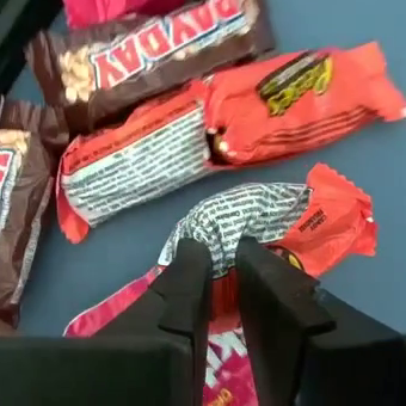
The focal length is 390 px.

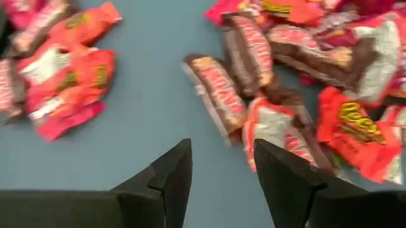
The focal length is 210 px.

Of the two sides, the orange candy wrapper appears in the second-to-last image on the right.
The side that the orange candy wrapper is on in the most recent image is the left.
